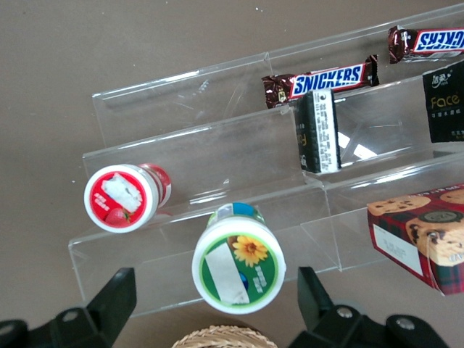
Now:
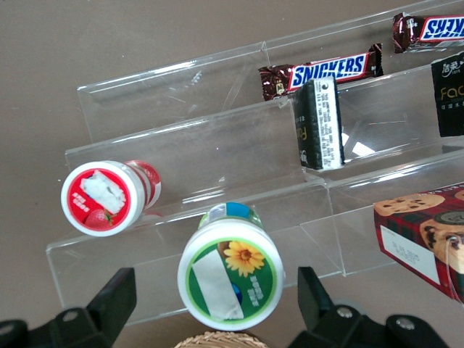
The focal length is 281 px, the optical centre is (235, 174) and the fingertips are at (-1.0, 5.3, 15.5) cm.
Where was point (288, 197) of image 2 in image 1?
[289, 198]
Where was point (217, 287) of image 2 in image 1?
[226, 275]
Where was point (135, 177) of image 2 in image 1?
[151, 179]
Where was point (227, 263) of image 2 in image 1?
[235, 254]
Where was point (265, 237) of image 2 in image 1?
[268, 232]
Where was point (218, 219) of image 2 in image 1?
[226, 217]
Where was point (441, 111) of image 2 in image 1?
[431, 119]
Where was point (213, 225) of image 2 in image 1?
[223, 222]
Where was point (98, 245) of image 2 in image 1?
[116, 241]
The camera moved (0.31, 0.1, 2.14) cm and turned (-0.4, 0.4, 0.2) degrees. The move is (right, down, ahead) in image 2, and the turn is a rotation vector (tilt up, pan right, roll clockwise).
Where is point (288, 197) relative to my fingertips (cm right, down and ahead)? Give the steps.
Same point in image 1: (289, 198)
Lens distortion: small
With the camera's turn undone = (289, 198) rotated by (0.4, -0.4, -0.2) degrees = (287, 196)
Shift in x = 287 - 288 = -1 px, too small to triangulate
Depth ≈ 22.5 cm
Right of the camera = (x - centre x) * depth / focal length = (288 - 235) * 22.5 / 281 = 4.2 cm
Down from the camera = (y - centre y) * depth / focal length = (197 - 174) * 22.5 / 281 = 1.8 cm
From the fingertips = (right, down, depth) - fingertips = (4.2, 1.8, 22.5) - (-1.0, 5.3, 15.5) = (5.2, -3.5, 7.0) cm
Between the fingers? no
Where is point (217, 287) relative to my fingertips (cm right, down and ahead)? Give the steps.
Same point in image 1: (226, 275)
Lens distortion: small
With the camera's turn undone = (226, 275) rotated by (0.4, -0.4, -0.2) degrees = (224, 273)
Shift in y = 273 - 287 = -14 px
Pixels from centre = 273 - 174 = 99 px
Depth = (focal length * move down - pixels from centre * move ahead) / shift = (281 * 0.1 - 99 * 2.14) / (-14) = (28.1 - 211.86) / (-14) = -183.76 / (-14) = 13.1 cm
Right of the camera = (x - centre x) * depth / focal length = (217 - 235) * 13.1 / 281 = -0.8 cm
Down from the camera = (y - centre y) * depth / focal length = (287 - 174) * 13.1 / 281 = 5.3 cm
From the fingertips = (right, down, depth) - fingertips = (-0.8, 5.3, 13.1) - (-1.0, 5.3, 15.5) = (0.2, 0.0, -2.4) cm
Between the fingers? yes
